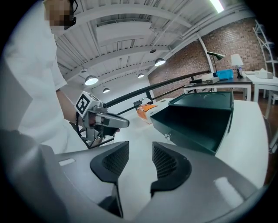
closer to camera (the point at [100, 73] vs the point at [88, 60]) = The point at [88, 60].
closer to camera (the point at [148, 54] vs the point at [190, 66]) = The point at [190, 66].
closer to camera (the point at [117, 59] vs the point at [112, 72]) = The point at [117, 59].
